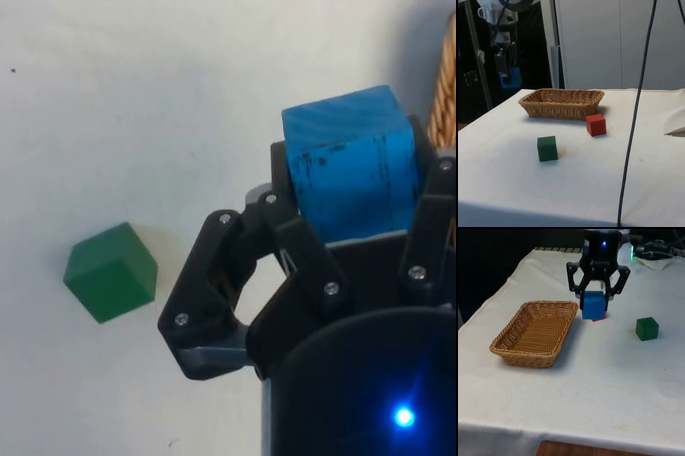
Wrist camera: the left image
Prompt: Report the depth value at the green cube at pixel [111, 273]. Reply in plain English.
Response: Seen from the camera, the green cube at pixel [111, 273] lies at a depth of 432 millimeters.

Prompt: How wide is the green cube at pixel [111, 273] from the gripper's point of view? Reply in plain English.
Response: The green cube at pixel [111, 273] is approximately 69 millimeters in width.

